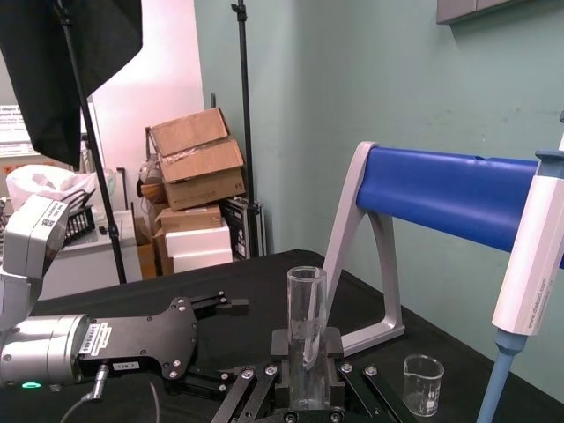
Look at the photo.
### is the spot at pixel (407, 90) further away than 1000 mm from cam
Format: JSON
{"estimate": false}

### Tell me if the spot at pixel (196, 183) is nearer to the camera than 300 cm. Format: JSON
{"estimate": true}

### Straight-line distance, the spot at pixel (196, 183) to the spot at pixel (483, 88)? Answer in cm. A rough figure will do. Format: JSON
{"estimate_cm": 140}

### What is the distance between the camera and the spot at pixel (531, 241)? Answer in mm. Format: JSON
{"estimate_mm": 214}

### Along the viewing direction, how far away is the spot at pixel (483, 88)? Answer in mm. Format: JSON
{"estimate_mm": 671}

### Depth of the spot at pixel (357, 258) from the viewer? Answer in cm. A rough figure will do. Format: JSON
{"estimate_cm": 114}

